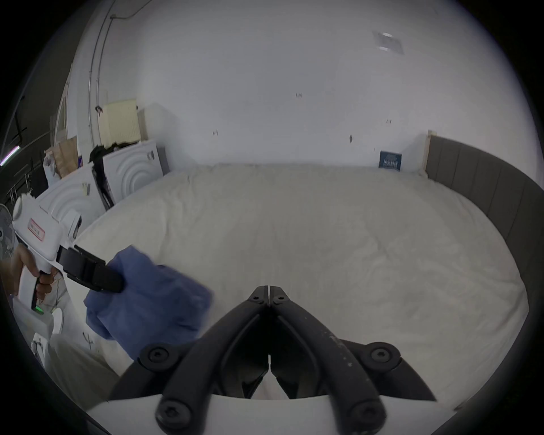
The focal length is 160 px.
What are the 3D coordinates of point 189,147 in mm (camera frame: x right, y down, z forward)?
(-726, -618, 1200)

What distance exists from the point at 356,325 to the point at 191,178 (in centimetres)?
101.1

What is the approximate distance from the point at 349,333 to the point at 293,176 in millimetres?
671

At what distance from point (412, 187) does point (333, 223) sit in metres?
0.565

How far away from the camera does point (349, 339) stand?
0.169 m

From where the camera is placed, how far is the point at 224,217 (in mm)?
457

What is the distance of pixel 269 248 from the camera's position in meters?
0.342

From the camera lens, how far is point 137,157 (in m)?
0.938

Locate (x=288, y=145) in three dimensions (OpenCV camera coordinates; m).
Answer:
(0.114, -0.495, 1.026)

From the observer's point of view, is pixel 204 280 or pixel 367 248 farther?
pixel 367 248

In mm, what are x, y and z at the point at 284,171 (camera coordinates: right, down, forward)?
(66, -247, 829)

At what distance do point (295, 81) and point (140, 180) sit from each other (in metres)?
1.377

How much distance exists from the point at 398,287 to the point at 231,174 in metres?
0.864

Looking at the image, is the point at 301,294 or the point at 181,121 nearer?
the point at 301,294

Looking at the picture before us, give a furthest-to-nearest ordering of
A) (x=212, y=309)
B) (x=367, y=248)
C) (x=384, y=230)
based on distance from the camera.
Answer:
(x=384, y=230)
(x=367, y=248)
(x=212, y=309)

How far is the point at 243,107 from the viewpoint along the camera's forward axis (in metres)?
0.949

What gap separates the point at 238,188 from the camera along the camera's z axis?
0.652 metres

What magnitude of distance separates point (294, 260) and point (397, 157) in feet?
3.677

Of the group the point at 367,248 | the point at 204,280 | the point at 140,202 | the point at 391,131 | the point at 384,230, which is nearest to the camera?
the point at 204,280

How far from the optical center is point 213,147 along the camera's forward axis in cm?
115.5

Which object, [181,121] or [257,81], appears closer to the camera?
[257,81]

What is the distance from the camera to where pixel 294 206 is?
1.591ft

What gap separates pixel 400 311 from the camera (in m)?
0.180
